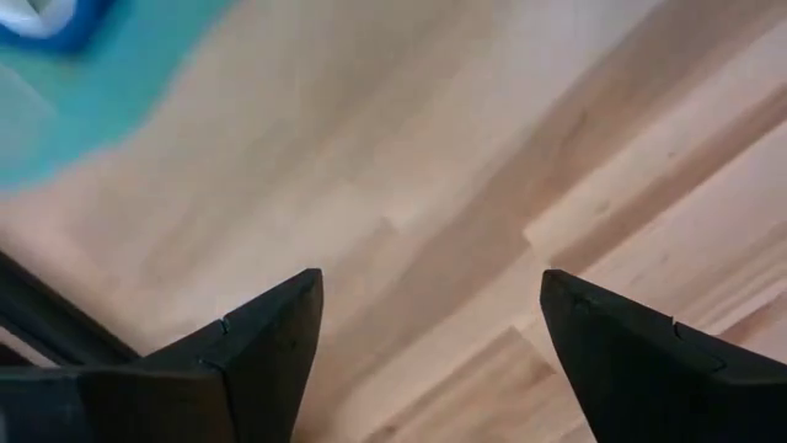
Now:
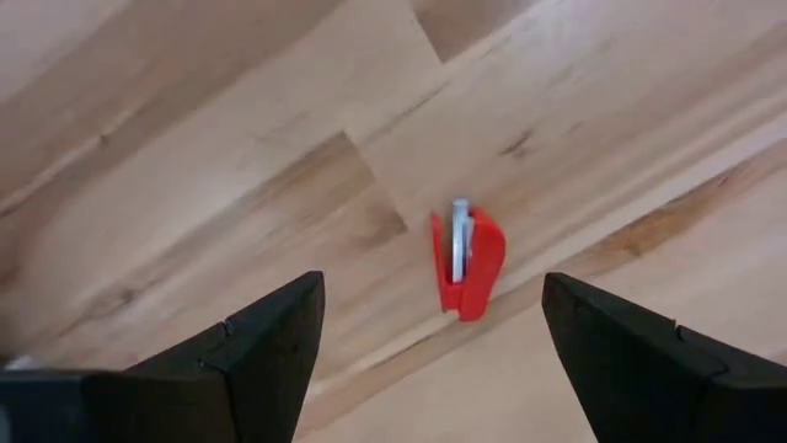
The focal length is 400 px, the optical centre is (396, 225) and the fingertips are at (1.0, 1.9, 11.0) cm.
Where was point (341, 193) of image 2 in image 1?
[514, 358]
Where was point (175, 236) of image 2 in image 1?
[421, 395]
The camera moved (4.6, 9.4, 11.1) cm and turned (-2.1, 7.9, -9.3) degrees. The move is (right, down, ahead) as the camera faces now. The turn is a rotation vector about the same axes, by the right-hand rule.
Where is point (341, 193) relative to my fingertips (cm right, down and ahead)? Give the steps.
In image 1: (514, 358)
Lens distortion: small
With the camera's turn undone = (514, 358) rotated by (2.1, -7.9, 9.3) degrees = (435, 351)
Parallax in y = 351 - 193 = 158 px
Pixels from centre = 351 - 225 = 126 px
Depth = (focal length × move down - pixels from centre × move ahead) / parallax = (400 × 9.4 - 126 × 11.1) / 158 = (3760 - 1398.6) / 158 = 2361.4 / 158 = 14.9 cm
Right of the camera = (x - centre x) × depth / focal length = (341 - 396) × 14.9 / 400 = -2.0 cm
Down from the camera = (y - centre y) × depth / focal length = (193 - 225) × 14.9 / 400 = -1.2 cm
From the fingertips = (right, down, depth) - fingertips = (-2.0, -1.2, 14.9) - (1.0, 1.9, 11.0) = (-3.0, -3.1, 3.9) cm
Would the fingertips close on that exact spot? no
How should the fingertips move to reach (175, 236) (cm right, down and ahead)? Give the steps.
In image 1: (421, 395)
Lens distortion: small
With the camera's turn undone = (421, 395) rotated by (2.1, -7.9, 9.3) degrees = (340, 376)
Parallax in x = 340 - 175 = 165 px
Pixels from centre = 340 - 396 = -56 px
Depth = (focal length × move right - pixels from centre × move ahead) / parallax = (400 × 4.6 - (-56) × 11.1) / 165 = (1840 - (-621.6)) / 165 = 2461.6 / 165 = 14.9 cm
Right of the camera = (x - centre x) × depth / focal length = (175 - 396) × 14.9 / 400 = -8.2 cm
Down from the camera = (y - centre y) × depth / focal length = (236 - 225) × 14.9 / 400 = 0.4 cm
From the fingertips = (right, down, depth) - fingertips = (-8.2, 0.4, 14.9) - (1.0, 1.9, 11.0) = (-9.2, -1.5, 3.9) cm
Would the fingertips close on that exact spot? no
